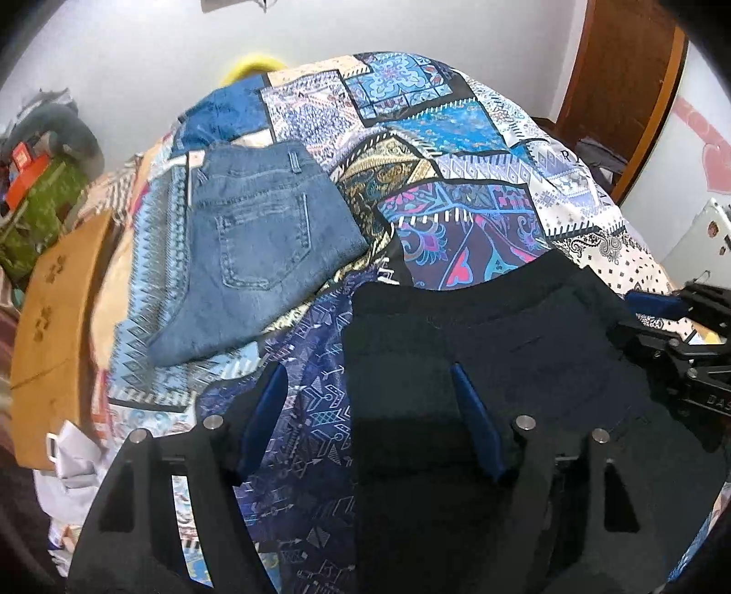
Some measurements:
Input: Along the camera's optical axis, how much farther is the patterned bedspread at (434, 137) than the spot at pixel (452, 177), in inches? Use a full sentence.
Output: The difference in camera distance, the patterned bedspread at (434, 137) minus the spot at pixel (452, 177), is 1.6 in.
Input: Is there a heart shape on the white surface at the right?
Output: Yes, a pink one.
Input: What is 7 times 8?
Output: 56.
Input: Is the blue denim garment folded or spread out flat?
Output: The blue denim garment is folded.
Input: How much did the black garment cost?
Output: Can't tell from the photo.
